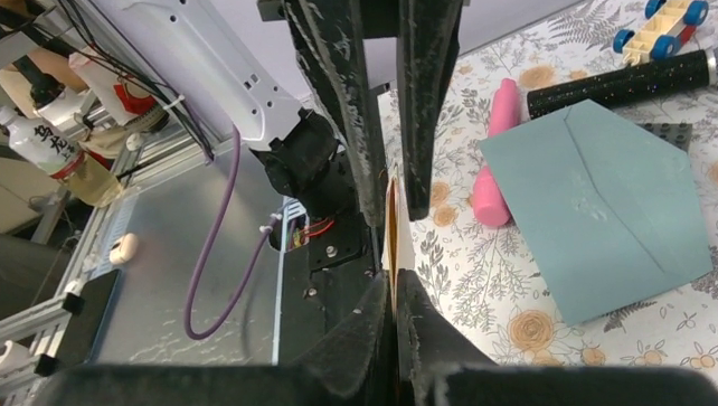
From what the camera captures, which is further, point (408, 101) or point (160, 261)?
point (160, 261)

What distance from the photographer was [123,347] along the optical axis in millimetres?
674

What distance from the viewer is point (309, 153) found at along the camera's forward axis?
550 mm

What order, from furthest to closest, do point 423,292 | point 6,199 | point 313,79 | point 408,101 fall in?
point 6,199 > point 313,79 > point 408,101 > point 423,292

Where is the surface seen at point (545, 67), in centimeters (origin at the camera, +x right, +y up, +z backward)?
(25.1, 18.2, -63.7)

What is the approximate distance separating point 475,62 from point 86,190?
771 millimetres

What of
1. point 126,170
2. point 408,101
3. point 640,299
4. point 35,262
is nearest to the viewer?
point 408,101

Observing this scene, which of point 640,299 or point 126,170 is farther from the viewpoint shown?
point 126,170

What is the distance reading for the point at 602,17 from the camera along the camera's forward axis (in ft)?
2.121

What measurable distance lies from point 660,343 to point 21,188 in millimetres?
3354

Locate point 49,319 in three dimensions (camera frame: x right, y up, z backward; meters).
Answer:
(-0.481, -0.183, -0.787)

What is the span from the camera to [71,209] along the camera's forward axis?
2721 mm

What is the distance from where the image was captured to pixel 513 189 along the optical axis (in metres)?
0.475

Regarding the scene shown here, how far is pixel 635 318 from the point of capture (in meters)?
0.380

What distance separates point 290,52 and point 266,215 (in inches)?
11.60

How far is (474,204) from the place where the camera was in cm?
49.3

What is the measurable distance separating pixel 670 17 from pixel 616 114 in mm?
160

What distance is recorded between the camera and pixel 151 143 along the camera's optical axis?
1.076m

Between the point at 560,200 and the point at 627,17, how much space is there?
0.341m

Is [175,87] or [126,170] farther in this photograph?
[126,170]

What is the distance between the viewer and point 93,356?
27.24 inches

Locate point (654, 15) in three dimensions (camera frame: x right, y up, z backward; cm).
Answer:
(34.4, 21.9, -53.9)

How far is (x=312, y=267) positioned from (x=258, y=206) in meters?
0.193
